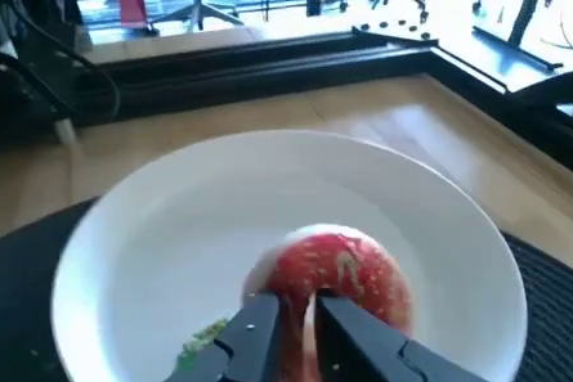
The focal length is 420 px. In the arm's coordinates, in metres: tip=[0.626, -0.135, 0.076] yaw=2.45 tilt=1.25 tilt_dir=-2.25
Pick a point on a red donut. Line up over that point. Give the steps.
Red donut: pixel (336, 286)
Spot straight below the gripper: (300, 303)
Offset right in the picture ≈ 0.008 m
Offset up in the picture ≈ -0.001 m
Picture right, in the arm's axes = (cos(yaw), sin(yaw)) = (cos(2.45), sin(2.45)) = (-0.770, 0.638)
Picture up, in the arm's axes = (-sin(yaw), cos(yaw)) = (-0.638, -0.770)
Move = offset right × picture right + offset up × picture up = 0.008 × (-0.770, 0.638) + (-0.001) × (-0.638, -0.770) = (-0.006, 0.006) m
New position = tip + move = (0.626, -0.135) + (-0.006, 0.006) = (0.620, -0.129) m
Distance to move = √((-0.006)² + 0.006²) = 0.008 m
Lined up to begin with (within 0.02 m)? 0.008 < 0.02, so yes
